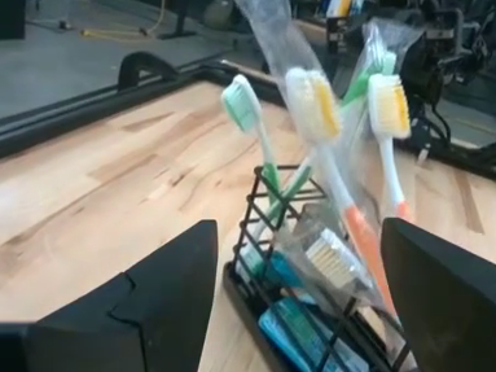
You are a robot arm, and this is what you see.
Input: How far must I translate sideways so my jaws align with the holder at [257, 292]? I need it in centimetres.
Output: Left: 1.8 centimetres
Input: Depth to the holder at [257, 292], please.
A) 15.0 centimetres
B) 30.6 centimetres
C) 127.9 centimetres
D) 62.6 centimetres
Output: B) 30.6 centimetres
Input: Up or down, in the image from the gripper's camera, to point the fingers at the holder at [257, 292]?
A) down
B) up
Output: A) down
